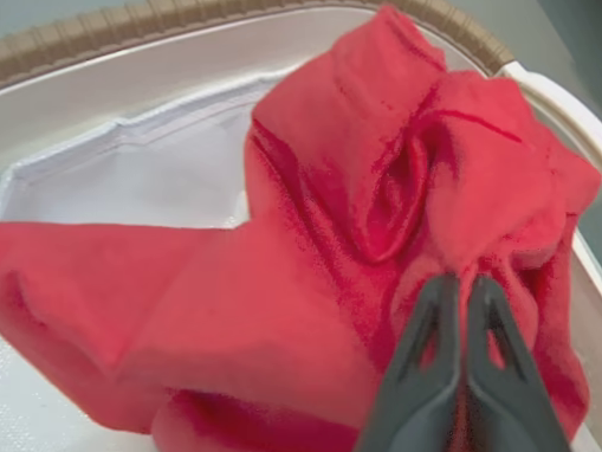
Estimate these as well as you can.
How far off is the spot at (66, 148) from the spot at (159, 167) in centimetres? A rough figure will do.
3 centimetres
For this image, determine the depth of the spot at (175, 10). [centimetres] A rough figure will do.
19 centimetres
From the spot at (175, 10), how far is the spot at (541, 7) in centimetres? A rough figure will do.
31 centimetres
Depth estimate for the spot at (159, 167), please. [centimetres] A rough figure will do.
24 centimetres
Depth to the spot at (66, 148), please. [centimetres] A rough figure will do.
22 centimetres
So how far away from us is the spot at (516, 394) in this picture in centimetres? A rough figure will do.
7 centimetres
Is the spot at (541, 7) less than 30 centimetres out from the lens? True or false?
false
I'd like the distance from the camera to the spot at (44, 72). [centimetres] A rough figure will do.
19 centimetres
